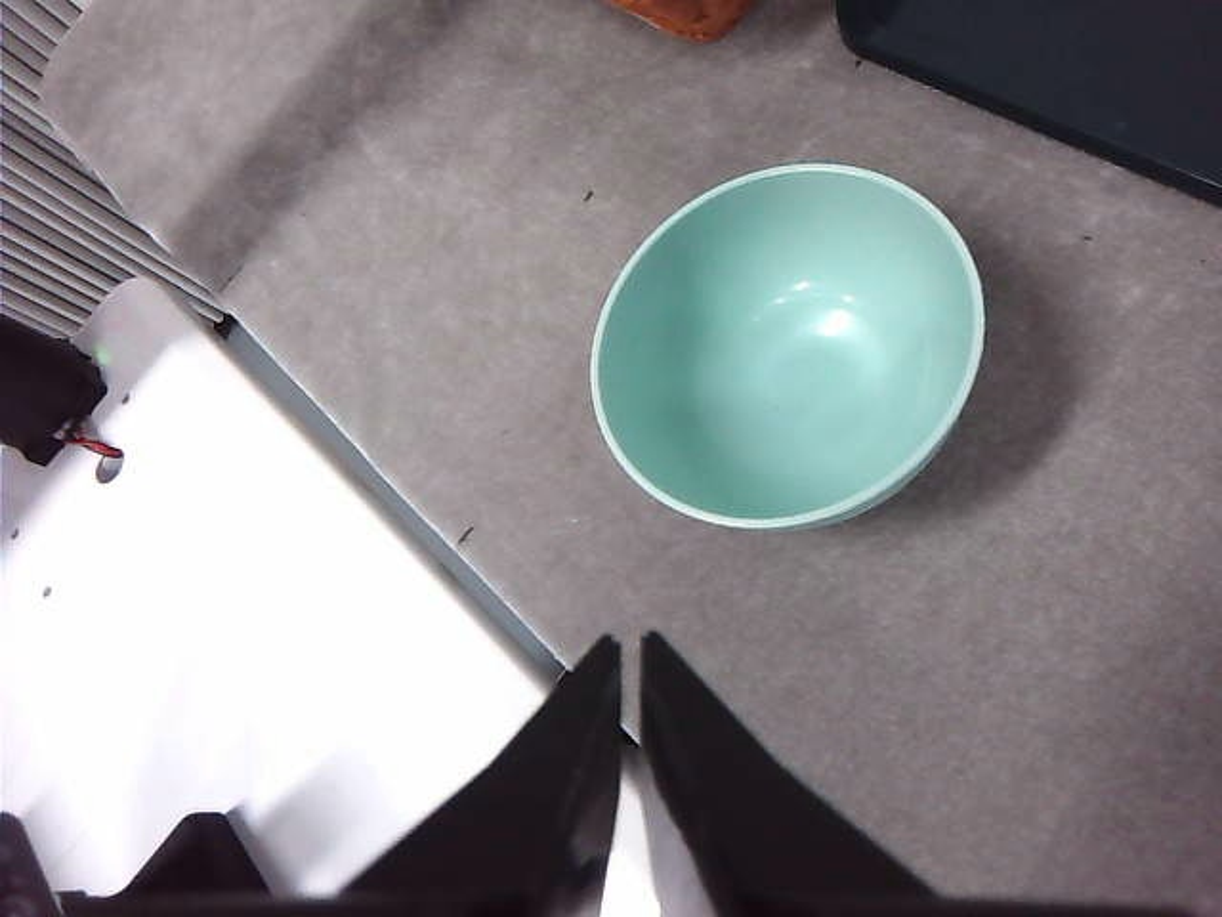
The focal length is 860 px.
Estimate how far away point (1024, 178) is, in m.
0.30
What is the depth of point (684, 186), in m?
0.36
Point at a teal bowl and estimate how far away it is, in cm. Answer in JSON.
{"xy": [787, 344], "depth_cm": 31.2}
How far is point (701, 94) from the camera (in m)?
0.37
